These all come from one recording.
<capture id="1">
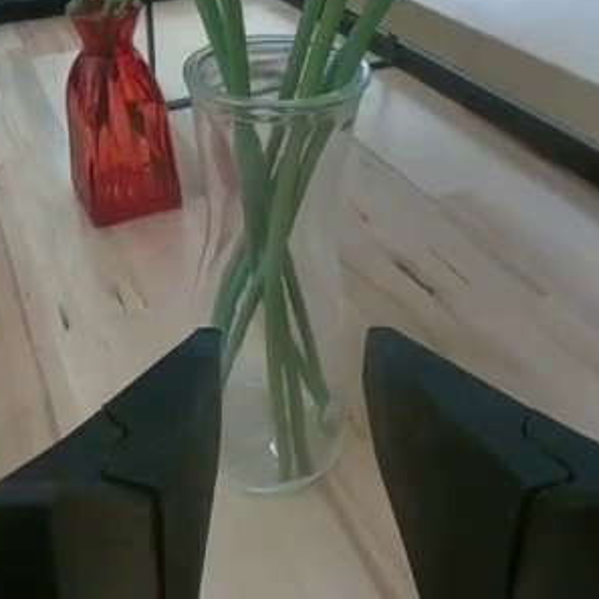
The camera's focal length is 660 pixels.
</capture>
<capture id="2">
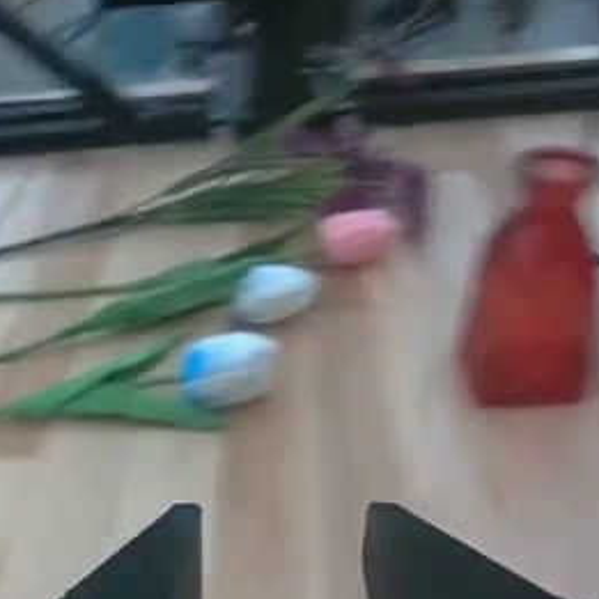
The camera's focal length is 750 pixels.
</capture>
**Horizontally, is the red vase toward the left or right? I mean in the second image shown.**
right

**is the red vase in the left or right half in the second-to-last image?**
left

